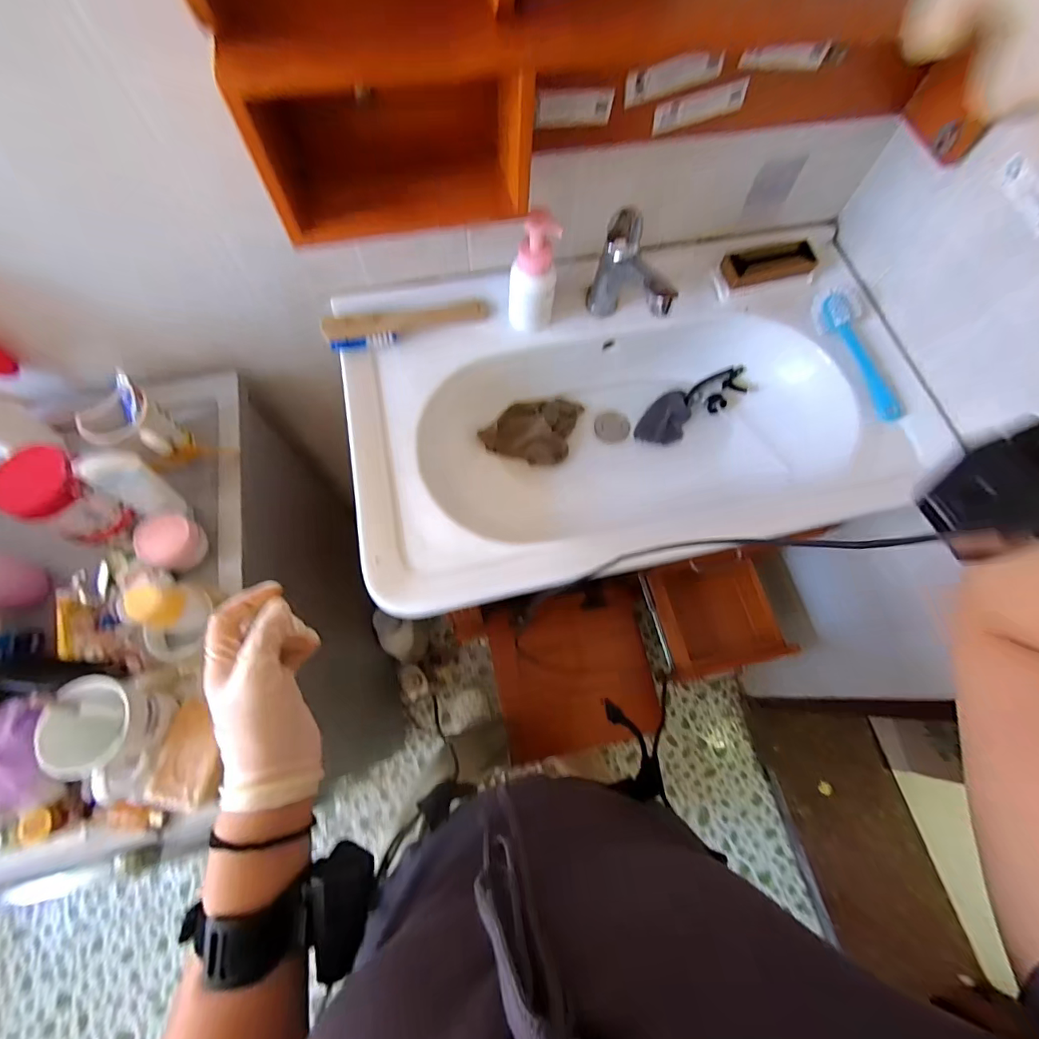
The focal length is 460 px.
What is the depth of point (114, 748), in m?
0.43
